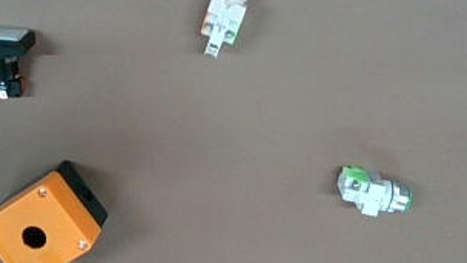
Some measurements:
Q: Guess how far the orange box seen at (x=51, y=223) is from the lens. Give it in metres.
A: 0.509 m.
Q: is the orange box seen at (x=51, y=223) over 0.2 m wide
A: No.
